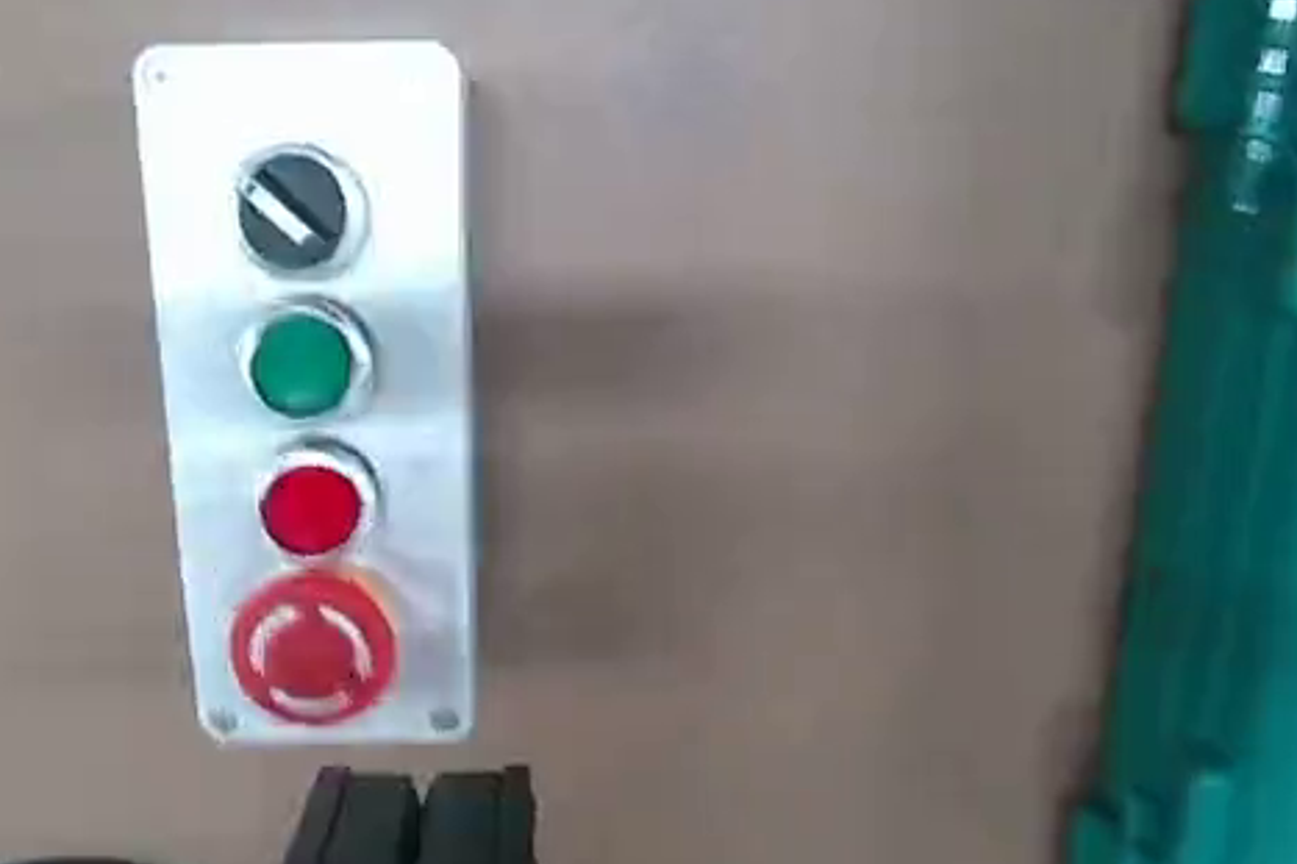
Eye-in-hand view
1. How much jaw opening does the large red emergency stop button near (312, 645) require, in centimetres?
3.8cm
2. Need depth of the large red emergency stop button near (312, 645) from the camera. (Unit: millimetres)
248mm
